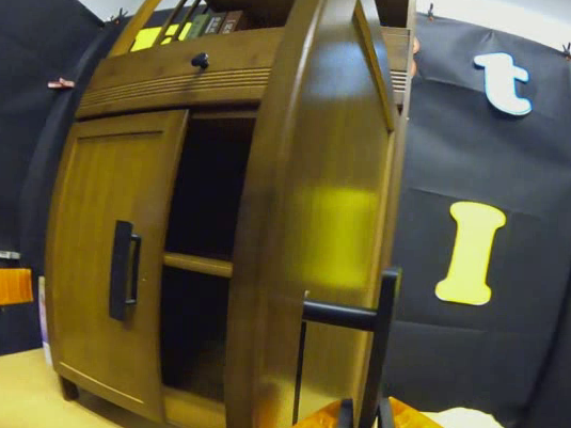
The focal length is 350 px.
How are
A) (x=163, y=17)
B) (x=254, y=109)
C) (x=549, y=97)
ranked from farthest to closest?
(x=163, y=17)
(x=549, y=97)
(x=254, y=109)

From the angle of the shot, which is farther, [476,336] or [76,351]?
[476,336]

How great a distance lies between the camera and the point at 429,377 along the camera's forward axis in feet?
2.726

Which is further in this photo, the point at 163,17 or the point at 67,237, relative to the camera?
the point at 163,17

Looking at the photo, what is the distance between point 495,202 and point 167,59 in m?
0.874

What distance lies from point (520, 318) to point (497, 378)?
0.228 metres

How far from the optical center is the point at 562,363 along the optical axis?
626 millimetres

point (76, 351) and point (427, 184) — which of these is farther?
point (427, 184)

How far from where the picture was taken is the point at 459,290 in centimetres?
83.1

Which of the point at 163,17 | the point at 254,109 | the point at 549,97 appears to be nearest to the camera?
the point at 254,109

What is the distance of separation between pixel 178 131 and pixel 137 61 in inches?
8.81

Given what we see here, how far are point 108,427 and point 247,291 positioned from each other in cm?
64.0

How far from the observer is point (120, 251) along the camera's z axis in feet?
1.330

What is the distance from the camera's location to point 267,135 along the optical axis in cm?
13.0

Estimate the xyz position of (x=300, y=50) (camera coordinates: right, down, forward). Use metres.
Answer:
(0.003, -0.079, 0.131)

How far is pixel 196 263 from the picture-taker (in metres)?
0.441

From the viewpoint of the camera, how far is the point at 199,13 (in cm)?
80.6

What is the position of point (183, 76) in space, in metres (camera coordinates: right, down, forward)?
(-0.161, -0.232, 0.459)

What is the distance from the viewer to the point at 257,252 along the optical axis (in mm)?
122

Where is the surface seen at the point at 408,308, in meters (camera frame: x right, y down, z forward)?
(0.338, 0.301, 0.874)

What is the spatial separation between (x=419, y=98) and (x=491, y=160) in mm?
293

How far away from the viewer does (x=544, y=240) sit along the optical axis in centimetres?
75.1

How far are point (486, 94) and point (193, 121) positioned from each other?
85.0 cm
